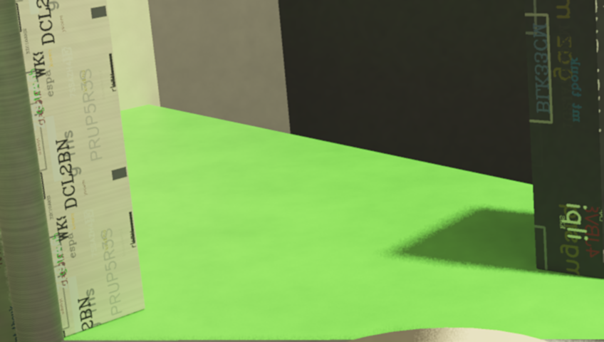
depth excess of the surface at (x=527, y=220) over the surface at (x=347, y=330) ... 5.6 in
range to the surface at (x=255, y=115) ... 157.8 in
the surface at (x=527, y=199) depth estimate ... 32.0 in
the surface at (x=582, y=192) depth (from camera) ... 26.0 in
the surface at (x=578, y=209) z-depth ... 26.1 in
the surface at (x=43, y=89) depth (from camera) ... 24.6 in
